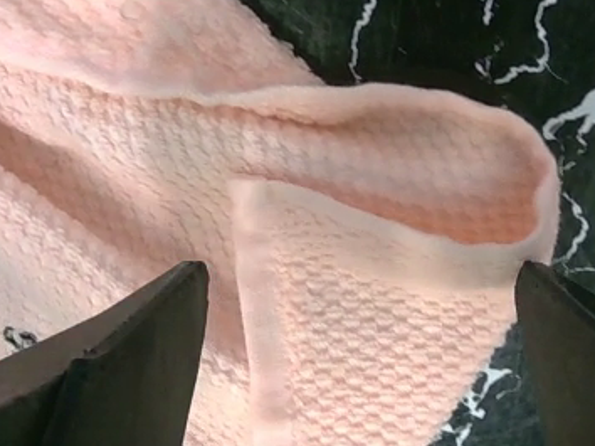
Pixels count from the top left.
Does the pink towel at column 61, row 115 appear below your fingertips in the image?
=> no
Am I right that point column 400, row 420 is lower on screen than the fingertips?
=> yes
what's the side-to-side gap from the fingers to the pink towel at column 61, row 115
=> left 7.8 centimeters
